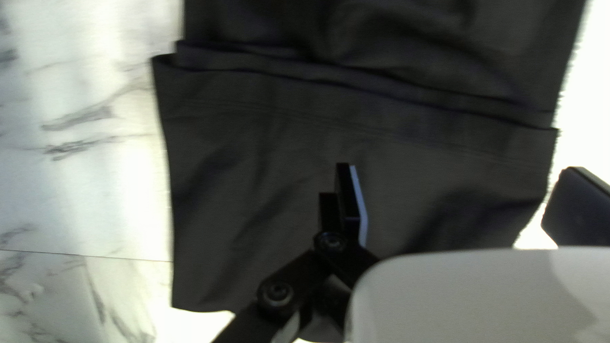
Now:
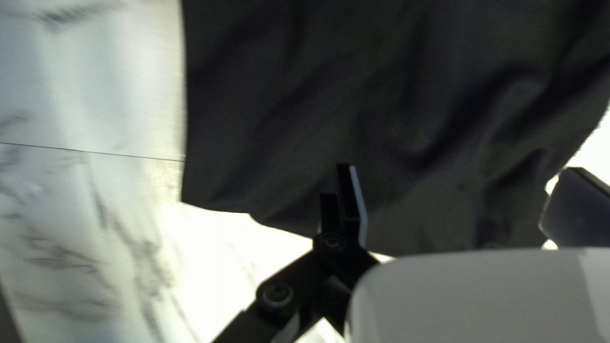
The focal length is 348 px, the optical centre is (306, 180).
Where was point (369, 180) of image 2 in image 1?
hidden
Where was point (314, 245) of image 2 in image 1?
on the gripper
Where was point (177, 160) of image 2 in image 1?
[168, 261]
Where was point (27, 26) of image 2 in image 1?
[34, 157]
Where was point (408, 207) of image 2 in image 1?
hidden
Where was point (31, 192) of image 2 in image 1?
[34, 292]
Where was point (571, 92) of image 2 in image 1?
[494, 208]
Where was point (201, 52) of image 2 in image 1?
[185, 179]
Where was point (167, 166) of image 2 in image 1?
[159, 266]
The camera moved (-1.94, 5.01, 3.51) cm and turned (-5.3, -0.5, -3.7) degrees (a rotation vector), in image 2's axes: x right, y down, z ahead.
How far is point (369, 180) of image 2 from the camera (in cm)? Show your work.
Same point in image 1: hidden, so can't triangulate
Depth ≈ 21.3 cm
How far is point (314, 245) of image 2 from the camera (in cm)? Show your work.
Same point in image 1: it moves with the camera, so can't triangulate
Depth ≈ 10.7 cm
